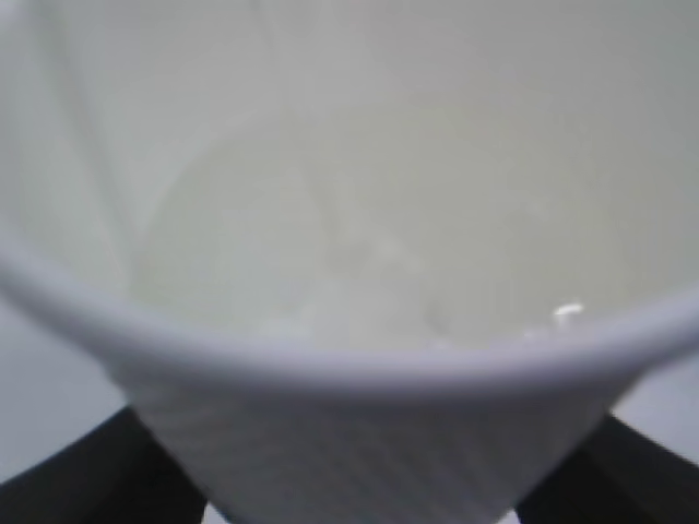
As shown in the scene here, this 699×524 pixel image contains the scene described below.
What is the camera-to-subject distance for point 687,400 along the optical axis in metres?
0.306

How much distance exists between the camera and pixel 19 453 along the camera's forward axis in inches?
12.85

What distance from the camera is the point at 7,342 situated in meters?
0.394

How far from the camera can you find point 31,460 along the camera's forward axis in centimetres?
32.3

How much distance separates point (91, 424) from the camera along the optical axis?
0.339 m

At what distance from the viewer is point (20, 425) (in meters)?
0.341

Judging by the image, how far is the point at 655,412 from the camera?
30.4 centimetres
